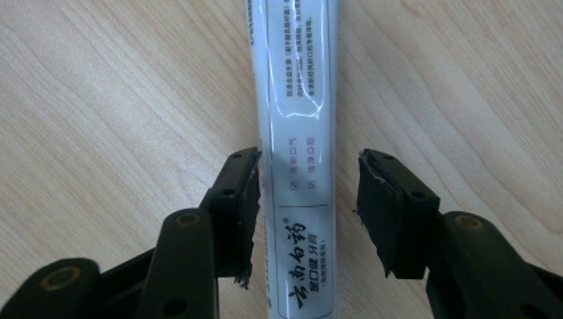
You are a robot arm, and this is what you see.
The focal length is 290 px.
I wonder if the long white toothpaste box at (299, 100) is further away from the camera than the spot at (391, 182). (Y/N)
Y
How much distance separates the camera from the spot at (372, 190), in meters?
approximately 0.089 meters
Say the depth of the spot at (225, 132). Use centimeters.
approximately 13.3 centimeters
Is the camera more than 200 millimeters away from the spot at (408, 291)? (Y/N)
N
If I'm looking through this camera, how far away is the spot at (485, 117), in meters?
approximately 0.136 meters
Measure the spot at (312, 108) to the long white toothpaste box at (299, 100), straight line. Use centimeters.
approximately 0.6 centimeters
